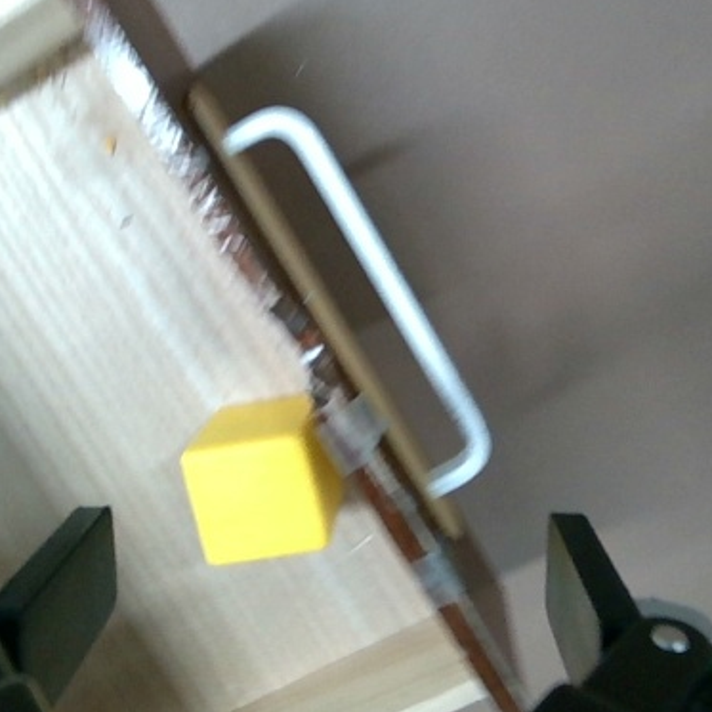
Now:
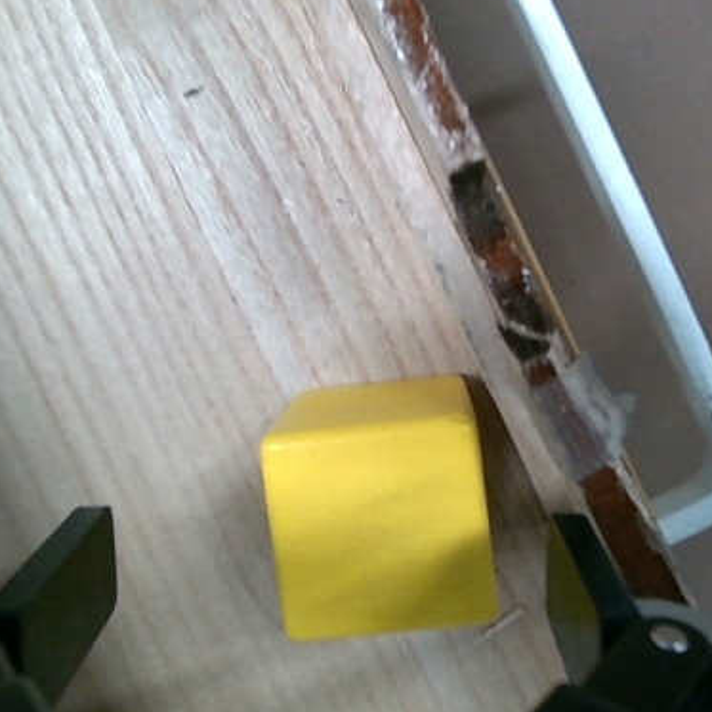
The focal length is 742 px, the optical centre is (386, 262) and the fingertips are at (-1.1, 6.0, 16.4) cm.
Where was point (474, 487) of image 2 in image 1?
[305, 477]
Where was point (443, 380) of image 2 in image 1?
[302, 399]
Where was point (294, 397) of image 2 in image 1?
[215, 412]
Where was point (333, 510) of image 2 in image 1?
[226, 493]
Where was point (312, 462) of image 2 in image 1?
[211, 465]
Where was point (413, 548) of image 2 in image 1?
[274, 513]
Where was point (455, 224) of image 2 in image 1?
[278, 326]
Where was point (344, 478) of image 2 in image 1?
[230, 474]
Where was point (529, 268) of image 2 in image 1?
[328, 344]
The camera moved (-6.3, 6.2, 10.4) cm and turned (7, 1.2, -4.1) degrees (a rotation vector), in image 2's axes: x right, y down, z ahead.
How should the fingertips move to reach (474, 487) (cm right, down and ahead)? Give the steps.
Same point in image 1: (305, 477)
Lens distortion: small
Without the rotation = (305, 477) rotated by (-7, -1.2, 4.1) degrees = (266, 573)
Parallax in x = 266 - 474 = -208 px
Pixels from centre = 266 - 386 = -120 px
Depth = (focal length · move right - pixels from centre · move ahead) / parallax = (742 · (-6.3) - (-120) · 10.4) / (-208) = (-4674.6 - (-1248)) / (-208) = -3426.6 / (-208) = 16.5 cm
Right of the camera = (x - centre x) · depth / focal length = (474 - 386) · 16.5 / 742 = 2.0 cm
Down from the camera = (y - centre y) · depth / focal length = (487 - 262) · 16.5 / 742 = 5.0 cm
Offset = (right, down, depth) - fingertips = (2.0, 5.0, 16.5) - (-1.1, 6.0, 16.4) = (3.1, -1.0, 0.1) cm
Is that point where the fingertips would close? maybe
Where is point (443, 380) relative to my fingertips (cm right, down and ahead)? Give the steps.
Same point in image 1: (302, 399)
Lens distortion: small
Without the rotation = (302, 399) rotated by (-7, -1.2, 4.1) degrees = (270, 489)
Parallax in x = 270 - 443 = -173 px
Pixels from centre = 270 - 386 = -116 px
Depth = (focal length · move right - pixels from centre · move ahead) / parallax = (742 · (-6.3) - (-116) · 10.4) / (-173) = (-4674.6 - (-1206.4)) / (-173) = -3468.2 / (-173) = 20.0 cm
Right of the camera = (x - centre x) · depth / focal length = (443 - 386) · 20.0 / 742 = 1.5 cm
Down from the camera = (y - centre y) · depth / focal length = (380 - 262) · 20.0 / 742 = 3.2 cm
Offset = (right, down, depth) - fingertips = (1.5, 3.2, 20.0) - (-1.1, 6.0, 16.4) = (2.6, -2.8, 3.6) cm
Is that point where the fingertips would close? no
